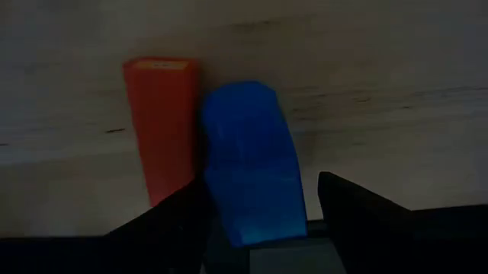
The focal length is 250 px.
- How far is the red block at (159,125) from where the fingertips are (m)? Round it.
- 0.05 m
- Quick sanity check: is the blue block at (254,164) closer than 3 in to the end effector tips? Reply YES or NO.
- YES
